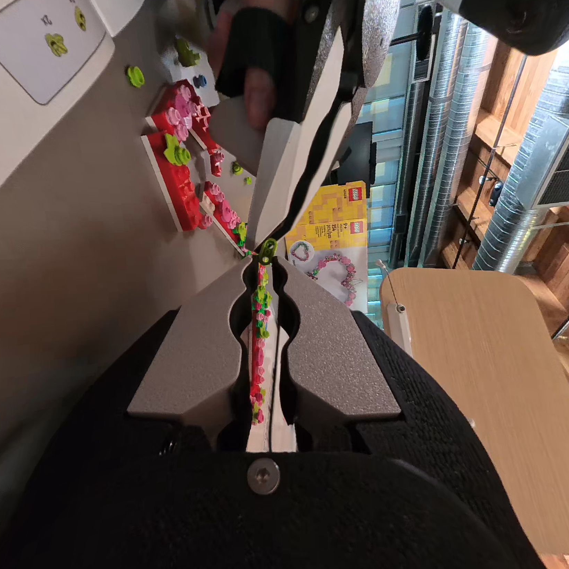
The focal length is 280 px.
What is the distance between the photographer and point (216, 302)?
0.322 feet

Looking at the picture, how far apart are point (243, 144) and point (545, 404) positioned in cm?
48.3

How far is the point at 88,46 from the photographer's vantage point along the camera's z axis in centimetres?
8.6

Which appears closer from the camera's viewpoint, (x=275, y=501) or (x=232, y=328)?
(x=275, y=501)

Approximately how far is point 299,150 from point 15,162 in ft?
0.33

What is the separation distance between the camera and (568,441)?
368 mm

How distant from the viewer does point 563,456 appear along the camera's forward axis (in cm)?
36.0

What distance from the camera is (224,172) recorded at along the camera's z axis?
0.22 meters

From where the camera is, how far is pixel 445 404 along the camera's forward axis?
0.07 metres

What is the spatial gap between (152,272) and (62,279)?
0.04m

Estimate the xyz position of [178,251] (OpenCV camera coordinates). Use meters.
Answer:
(-0.057, -0.018, 0.142)

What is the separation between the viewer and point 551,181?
7.852ft

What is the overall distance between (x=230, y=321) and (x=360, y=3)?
0.14 metres

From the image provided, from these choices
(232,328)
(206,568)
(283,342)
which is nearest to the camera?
(206,568)

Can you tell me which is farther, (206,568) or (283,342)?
(283,342)

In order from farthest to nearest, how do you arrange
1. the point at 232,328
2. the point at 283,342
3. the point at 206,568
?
the point at 283,342 > the point at 232,328 > the point at 206,568

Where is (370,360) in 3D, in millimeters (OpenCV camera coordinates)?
(23, 21, 79)

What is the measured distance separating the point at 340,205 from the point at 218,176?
1.005ft

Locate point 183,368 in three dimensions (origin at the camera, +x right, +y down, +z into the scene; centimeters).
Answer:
(-2.8, 2.3, 7.4)

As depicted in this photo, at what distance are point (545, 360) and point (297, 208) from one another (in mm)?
451

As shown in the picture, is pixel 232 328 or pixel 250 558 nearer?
pixel 250 558

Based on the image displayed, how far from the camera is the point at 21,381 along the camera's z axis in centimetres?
6.5

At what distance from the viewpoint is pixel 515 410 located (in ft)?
1.23
